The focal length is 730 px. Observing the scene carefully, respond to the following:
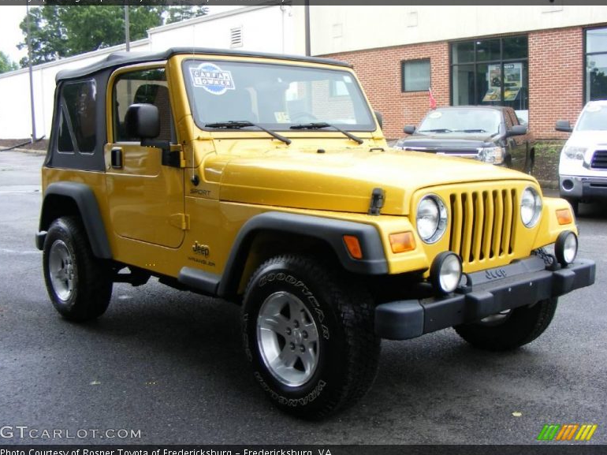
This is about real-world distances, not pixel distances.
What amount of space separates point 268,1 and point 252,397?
82.3 feet

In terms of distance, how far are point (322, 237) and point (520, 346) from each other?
213 cm

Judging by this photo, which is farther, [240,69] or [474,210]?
[240,69]

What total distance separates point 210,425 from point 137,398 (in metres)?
0.62

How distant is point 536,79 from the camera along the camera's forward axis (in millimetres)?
21062

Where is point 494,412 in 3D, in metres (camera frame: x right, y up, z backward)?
(1.05, -1.02, -4.01)

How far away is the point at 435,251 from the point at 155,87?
2.32 m

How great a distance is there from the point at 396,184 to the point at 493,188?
676 mm

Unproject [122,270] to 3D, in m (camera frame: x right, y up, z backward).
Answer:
(-1.90, -0.46, -7.65)

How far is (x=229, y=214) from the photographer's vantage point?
430 centimetres

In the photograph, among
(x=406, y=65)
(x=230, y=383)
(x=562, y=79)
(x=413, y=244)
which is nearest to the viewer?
(x=413, y=244)

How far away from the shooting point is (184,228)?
4645 mm

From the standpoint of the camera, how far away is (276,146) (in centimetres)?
481

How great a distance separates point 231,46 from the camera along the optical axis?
95.6ft

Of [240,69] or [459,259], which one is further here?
[240,69]

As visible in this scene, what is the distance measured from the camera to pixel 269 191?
4085 millimetres

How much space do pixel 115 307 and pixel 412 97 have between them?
62.5 feet

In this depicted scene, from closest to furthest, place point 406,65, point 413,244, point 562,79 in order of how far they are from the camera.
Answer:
point 413,244 → point 562,79 → point 406,65

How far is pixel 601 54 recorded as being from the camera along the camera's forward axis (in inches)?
787

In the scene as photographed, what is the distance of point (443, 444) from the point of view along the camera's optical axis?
3.63 m

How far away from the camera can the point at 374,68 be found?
82.0ft

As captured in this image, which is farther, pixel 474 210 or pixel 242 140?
pixel 242 140

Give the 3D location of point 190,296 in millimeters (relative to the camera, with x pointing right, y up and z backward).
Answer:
(-1070, -649, -6885)
